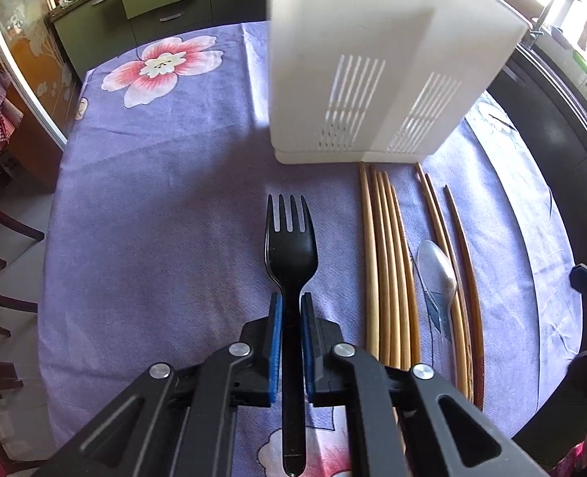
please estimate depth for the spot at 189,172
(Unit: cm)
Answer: approximately 17.6 cm
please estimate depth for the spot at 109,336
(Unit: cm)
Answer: approximately 12.9 cm
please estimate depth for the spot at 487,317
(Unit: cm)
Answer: approximately 15.4 cm
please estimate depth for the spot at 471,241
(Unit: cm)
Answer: approximately 17.6 cm
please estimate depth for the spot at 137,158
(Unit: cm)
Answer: approximately 17.8 cm
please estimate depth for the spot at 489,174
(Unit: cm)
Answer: approximately 20.7 cm
